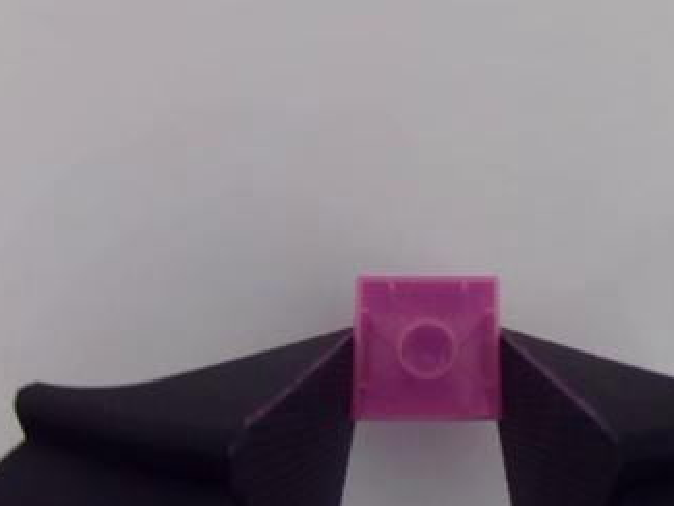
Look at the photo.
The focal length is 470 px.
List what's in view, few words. Pink brick, dark gripper fingers, plain grey surface
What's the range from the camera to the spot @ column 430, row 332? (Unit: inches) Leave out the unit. 3.8
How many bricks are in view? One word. One
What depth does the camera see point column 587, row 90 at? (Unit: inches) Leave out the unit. 5.5
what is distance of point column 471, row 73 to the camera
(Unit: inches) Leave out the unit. 5.9
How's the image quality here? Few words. Soft, slightly blurry, dim
